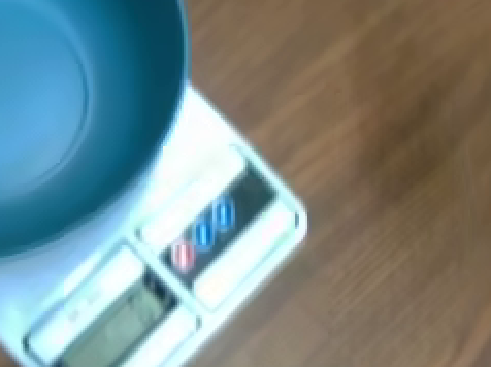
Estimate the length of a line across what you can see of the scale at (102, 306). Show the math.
Actual size ≈ 15.3 cm
Opposite edges: (16, 359), (241, 135)
Apparent size = √((241 - 16)² + (359 - 135)²) = 317 px
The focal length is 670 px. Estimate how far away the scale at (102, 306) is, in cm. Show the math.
Depth = focal length × actual size / apparent size = 670 × 15.3 / 317 = 32.3 cm
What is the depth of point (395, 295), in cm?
36.2
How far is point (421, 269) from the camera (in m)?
0.367
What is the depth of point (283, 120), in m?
0.368
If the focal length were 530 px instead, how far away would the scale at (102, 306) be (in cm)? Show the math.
Depth = focal length × actual size / apparent size = 530 × 15.3 / 317 = 25.6 cm
